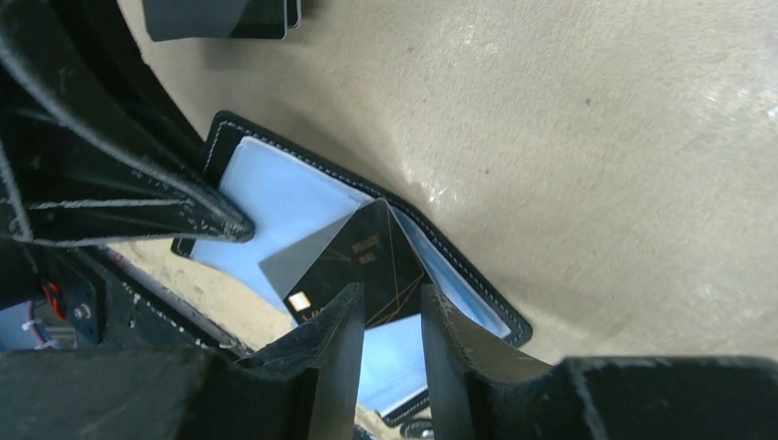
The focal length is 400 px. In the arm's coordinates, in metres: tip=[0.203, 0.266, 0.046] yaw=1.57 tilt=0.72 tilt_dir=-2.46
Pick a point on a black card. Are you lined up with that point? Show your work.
Black card: pixel (368, 256)
Where the gripper would land if lowered straight down: (420, 273)
Error right in the picture ≈ -0.023 m
Error up in the picture ≈ 0.004 m
Picture right, in the arm's axes = (cos(yaw), sin(yaw)) = (cos(1.57), sin(1.57)) = (0.001, 1.000)
Picture up, in the arm's axes = (-sin(yaw), cos(yaw)) = (-1.000, 0.001)
Move = error right × picture right + error up × picture up = -0.023 × (0.001, 1.000) + 0.004 × (-1.000, 0.001) = (-0.004, -0.023) m
Target = tip + move = (0.203, 0.266) + (-0.004, -0.023) = (0.199, 0.243) m
Length of the move = √((-0.004)² + (-0.023)²) = 0.023 m
Lined up (within 0.02 m)? 0.023 ≥ 0.02, so no
